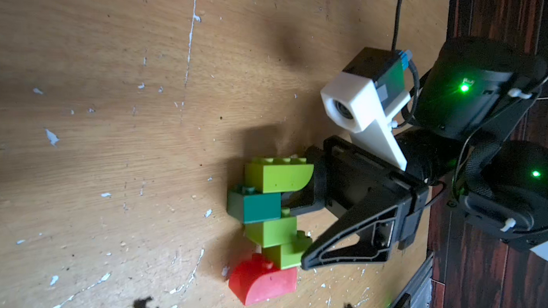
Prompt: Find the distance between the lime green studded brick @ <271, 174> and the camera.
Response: 20.8 cm

